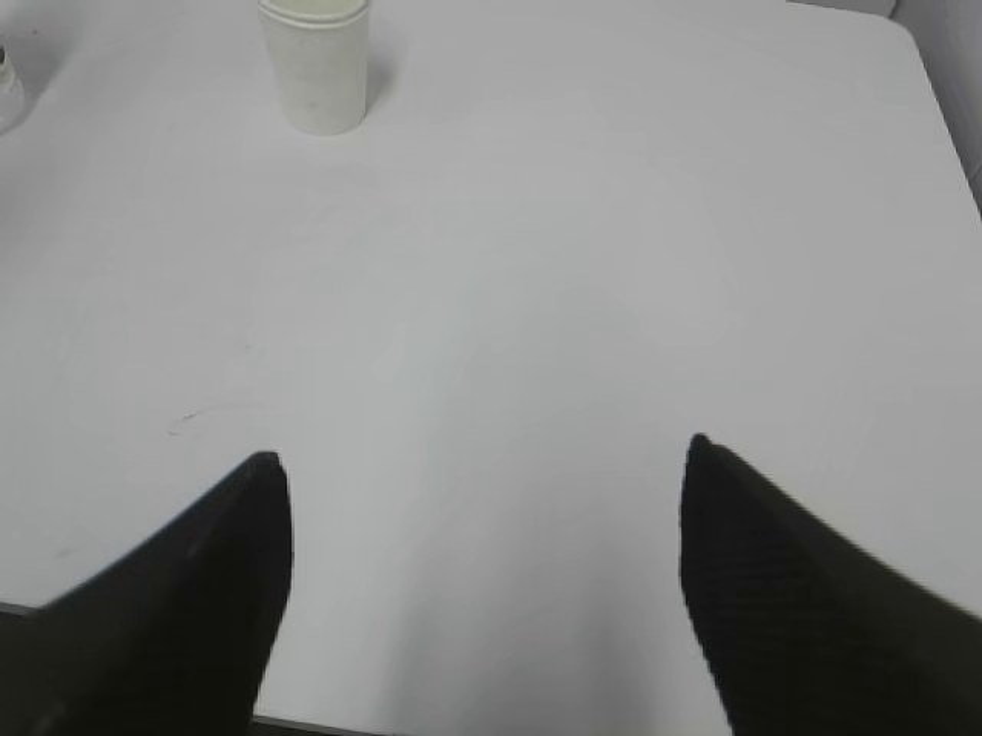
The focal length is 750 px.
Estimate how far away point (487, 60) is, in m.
0.563
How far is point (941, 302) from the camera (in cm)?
45.4
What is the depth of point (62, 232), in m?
0.425
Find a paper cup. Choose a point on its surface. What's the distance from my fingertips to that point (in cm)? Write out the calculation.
Where the fingertips would meet: pixel (487, 498), depth ~ 12.1 cm
Paper cup: pixel (316, 63), depth ~ 45.1 cm
Ahead = object depth - fingertip depth = 45.1 - 12.1 = 33.0 cm
Right of the fingertips ~ -10.5 cm
Down from the fingertips ~ -19.0 cm
Distance = sqrt(ahead**2 + right**2 + down**2) = sqrt(33.0**2 + (-10.5)**2 + (-19.0)**2) = 39.5 cm
